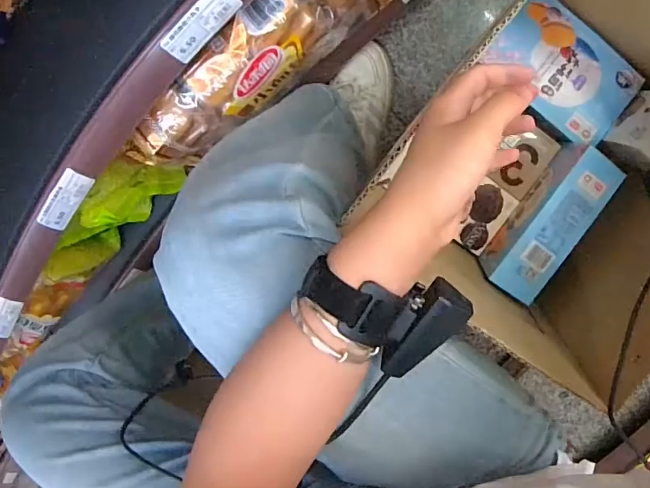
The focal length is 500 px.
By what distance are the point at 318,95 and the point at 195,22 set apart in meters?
0.26

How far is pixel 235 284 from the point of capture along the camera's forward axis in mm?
330

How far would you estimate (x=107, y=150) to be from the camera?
471mm

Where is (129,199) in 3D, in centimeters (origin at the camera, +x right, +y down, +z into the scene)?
(-25.9, -4.9, 60.9)

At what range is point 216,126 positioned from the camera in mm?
578

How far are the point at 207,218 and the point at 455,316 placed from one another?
0.577ft

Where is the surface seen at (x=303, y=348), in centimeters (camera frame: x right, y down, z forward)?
(-1.4, 6.0, 28.7)

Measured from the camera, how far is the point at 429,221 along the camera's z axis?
0.26 metres

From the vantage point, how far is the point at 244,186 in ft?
1.19

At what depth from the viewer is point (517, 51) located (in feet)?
2.11

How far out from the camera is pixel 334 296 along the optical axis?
28.3 centimetres

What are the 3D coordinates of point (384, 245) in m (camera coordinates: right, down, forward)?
(0.032, 0.001, 0.271)

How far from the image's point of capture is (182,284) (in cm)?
33.9

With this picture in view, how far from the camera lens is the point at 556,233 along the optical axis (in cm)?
60.9
